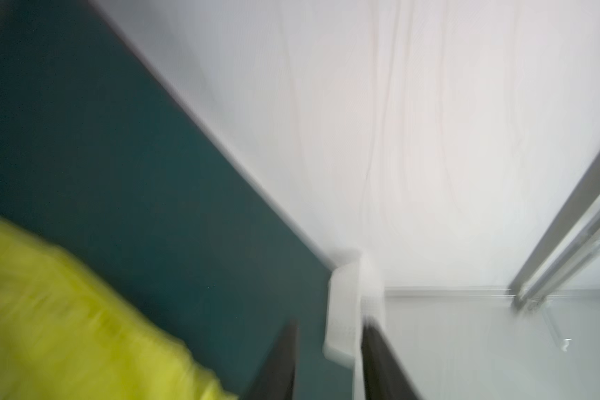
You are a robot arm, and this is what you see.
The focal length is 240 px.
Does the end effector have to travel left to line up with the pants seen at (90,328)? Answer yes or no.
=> Yes
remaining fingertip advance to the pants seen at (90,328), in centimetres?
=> The pants seen at (90,328) is 6.8 centimetres ahead.
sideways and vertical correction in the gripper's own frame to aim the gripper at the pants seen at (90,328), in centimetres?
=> Move 19.9 centimetres left and 8.5 centimetres down.
